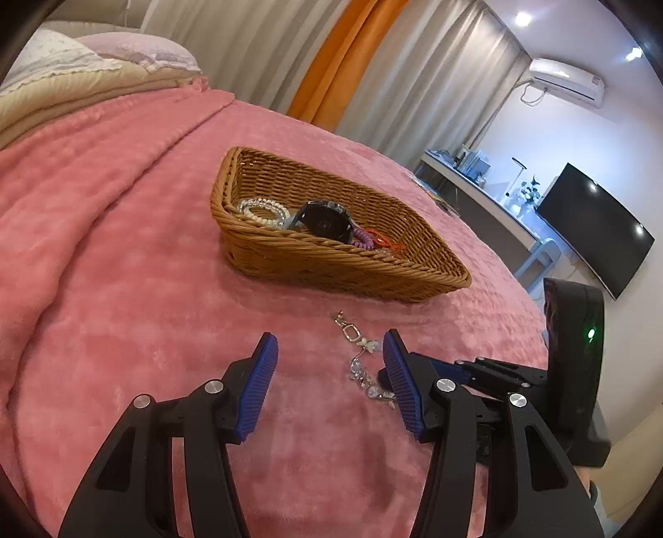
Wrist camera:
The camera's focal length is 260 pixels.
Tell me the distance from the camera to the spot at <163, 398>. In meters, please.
0.101
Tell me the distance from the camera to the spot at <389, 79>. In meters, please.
1.567
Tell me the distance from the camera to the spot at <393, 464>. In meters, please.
0.128
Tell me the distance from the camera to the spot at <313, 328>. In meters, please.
0.193
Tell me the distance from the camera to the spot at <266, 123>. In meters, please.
0.739
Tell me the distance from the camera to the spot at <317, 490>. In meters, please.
0.100
